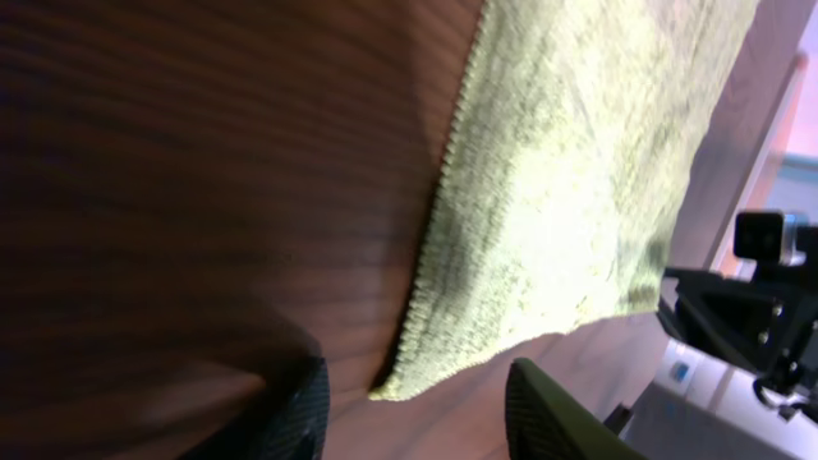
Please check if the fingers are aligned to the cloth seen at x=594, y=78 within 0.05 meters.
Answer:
No.
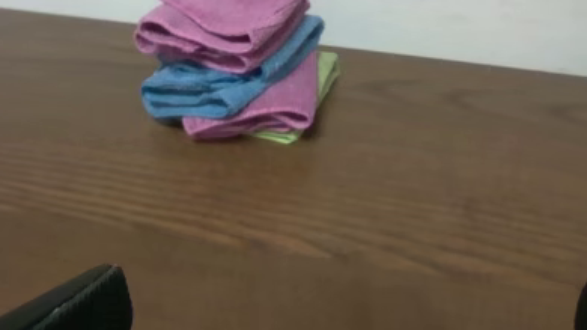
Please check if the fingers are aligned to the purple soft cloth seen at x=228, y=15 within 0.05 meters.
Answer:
No.
